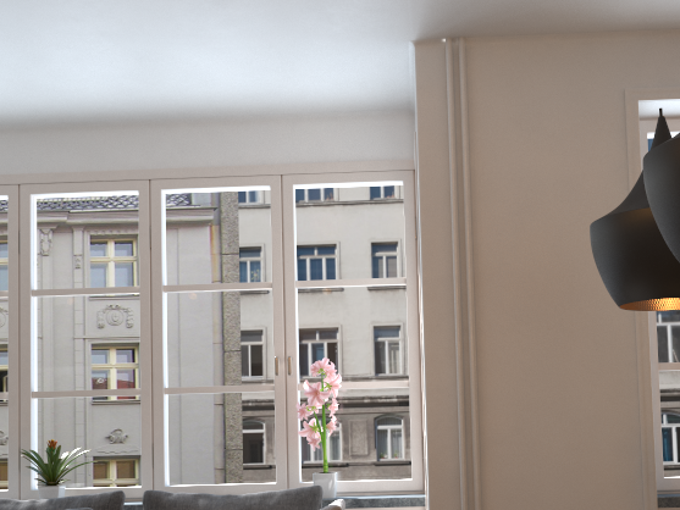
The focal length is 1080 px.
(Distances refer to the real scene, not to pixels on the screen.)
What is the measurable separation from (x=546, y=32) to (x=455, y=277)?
1.12 metres

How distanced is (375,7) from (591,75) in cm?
100

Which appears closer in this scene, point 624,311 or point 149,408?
point 624,311

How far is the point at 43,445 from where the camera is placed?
60.7m

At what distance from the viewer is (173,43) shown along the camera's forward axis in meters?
4.73

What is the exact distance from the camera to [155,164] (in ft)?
18.9

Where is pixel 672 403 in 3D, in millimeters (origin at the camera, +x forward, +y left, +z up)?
(49753, -15580, -6930)

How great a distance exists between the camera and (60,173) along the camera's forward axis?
18.9 ft

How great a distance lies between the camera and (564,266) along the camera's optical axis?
4.55m

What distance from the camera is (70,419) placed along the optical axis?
200ft

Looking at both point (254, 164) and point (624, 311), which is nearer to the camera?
point (624, 311)

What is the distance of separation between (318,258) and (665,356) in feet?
67.0

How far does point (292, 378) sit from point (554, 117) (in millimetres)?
1874

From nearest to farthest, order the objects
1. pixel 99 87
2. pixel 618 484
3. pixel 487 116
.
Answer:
pixel 618 484 → pixel 487 116 → pixel 99 87

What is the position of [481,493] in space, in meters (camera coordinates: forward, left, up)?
(4.40, -0.59, -0.99)

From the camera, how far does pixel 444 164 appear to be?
466 centimetres

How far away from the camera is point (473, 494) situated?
4.40 metres

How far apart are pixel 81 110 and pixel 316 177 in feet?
4.04

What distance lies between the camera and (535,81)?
185 inches

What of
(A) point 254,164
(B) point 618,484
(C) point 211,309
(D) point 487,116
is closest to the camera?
(B) point 618,484

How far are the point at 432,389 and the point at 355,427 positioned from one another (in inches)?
2170

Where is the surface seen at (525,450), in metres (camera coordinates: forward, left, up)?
(4.42, -0.77, -0.81)

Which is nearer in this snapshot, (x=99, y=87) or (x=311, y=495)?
(x=311, y=495)
